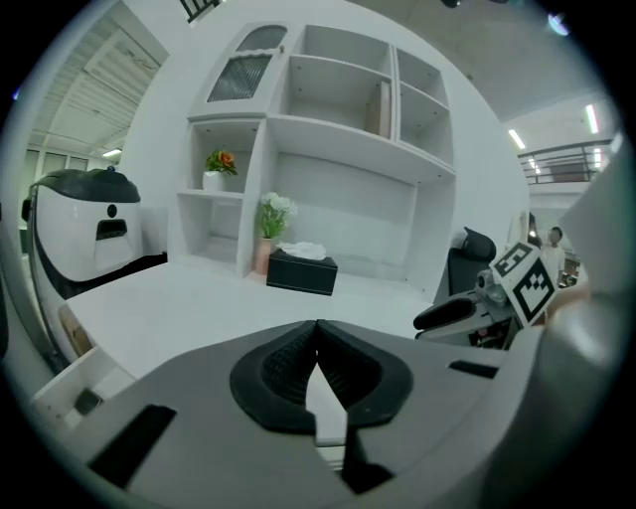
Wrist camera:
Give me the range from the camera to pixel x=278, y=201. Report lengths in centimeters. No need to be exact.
about 45 centimeters

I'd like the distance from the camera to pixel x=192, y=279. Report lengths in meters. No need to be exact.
about 0.34 meters

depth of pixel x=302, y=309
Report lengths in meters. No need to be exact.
about 0.34 meters

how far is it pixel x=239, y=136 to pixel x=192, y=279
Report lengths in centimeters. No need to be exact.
about 51 centimeters

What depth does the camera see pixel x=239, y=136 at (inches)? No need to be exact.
about 17 inches

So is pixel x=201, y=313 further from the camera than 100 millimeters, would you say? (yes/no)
yes

